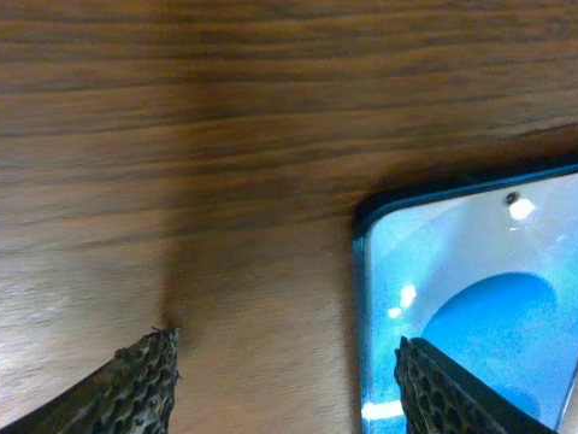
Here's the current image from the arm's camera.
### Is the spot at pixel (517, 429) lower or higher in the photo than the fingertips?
Lower.

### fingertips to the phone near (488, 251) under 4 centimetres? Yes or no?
No.

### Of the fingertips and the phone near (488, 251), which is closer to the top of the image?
The phone near (488, 251).

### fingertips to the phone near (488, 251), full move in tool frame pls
4.8 centimetres right, 2.3 centimetres up and 1.2 centimetres forward.

